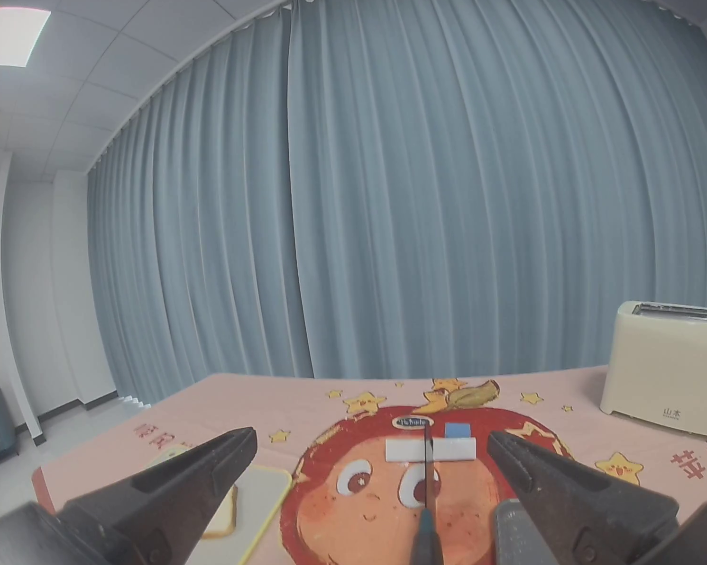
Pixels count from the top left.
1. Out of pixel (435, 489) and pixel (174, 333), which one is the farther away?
pixel (174, 333)
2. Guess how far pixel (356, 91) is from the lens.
1.009 m
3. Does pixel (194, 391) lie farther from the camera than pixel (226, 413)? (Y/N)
Y
